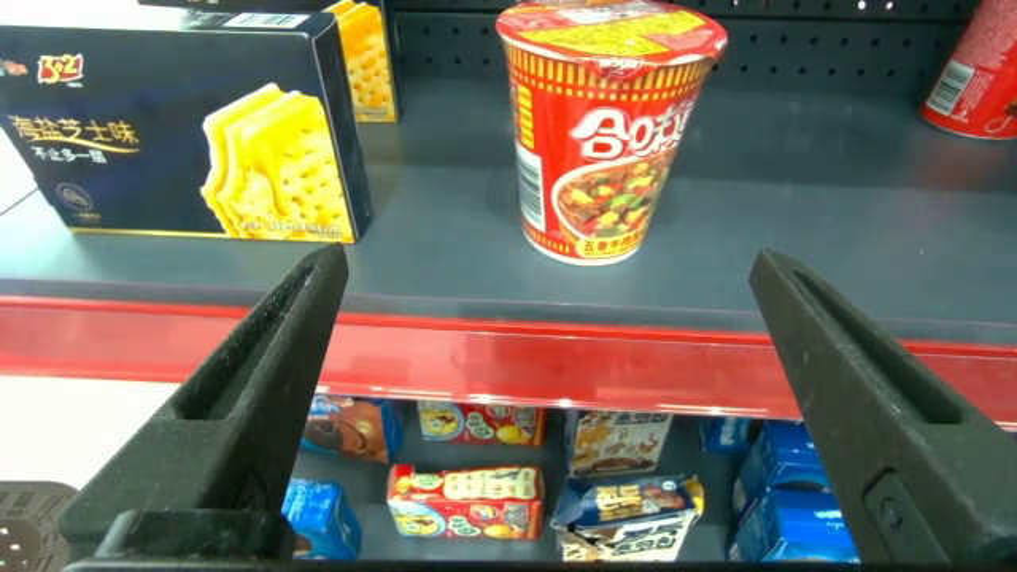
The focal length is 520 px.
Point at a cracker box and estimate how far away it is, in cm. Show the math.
Pixel: (467, 502)
Edge pixels: (388, 501), (542, 503)
Apparent size = √((542 − 388)² + (503 − 501)²) = 154 px
Physical size ≈ 15.0 cm
Distance = focal length × physical size ÷ apparent size = 520 × 15.0 ÷ 154 = 50.6 cm
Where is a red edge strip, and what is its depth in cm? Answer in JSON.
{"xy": [601, 366], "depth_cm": 23.3}
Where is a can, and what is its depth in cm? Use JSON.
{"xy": [612, 61], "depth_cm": 17.9}
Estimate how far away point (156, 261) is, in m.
0.251
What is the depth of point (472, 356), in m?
0.233
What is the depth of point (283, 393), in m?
0.091
